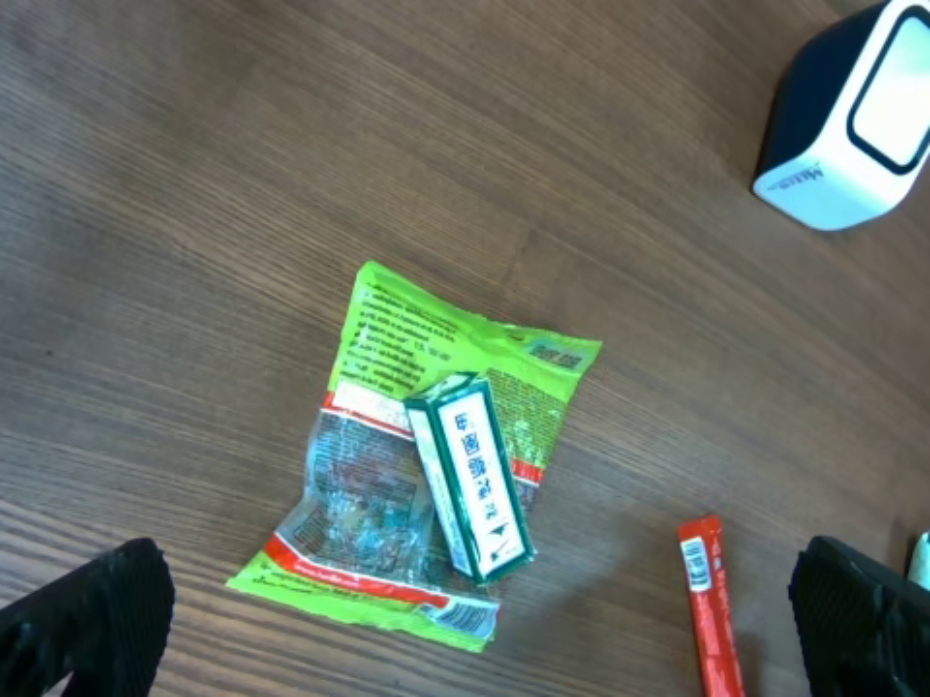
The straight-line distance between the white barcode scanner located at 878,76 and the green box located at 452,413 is 32.7 cm.
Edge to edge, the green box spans 3.8 cm.
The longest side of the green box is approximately 9.7 cm.
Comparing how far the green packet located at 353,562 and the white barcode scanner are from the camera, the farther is the white barcode scanner.
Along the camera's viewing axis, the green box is 28.4 cm out.
